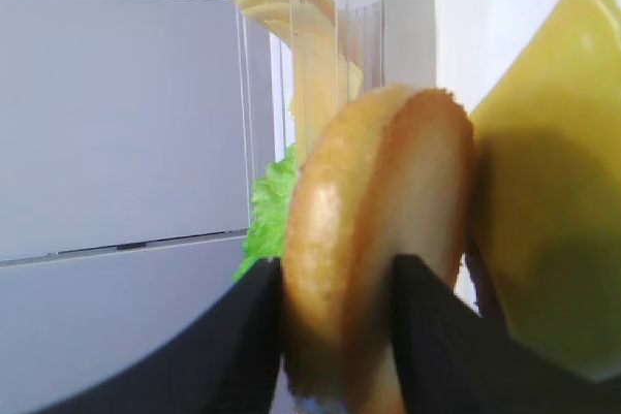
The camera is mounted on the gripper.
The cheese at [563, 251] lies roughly 5.9 cm from the fingertips.
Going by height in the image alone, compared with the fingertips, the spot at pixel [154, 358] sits lower.
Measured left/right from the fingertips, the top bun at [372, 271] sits 0.8 cm to the right.
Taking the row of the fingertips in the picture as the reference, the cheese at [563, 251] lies above it.
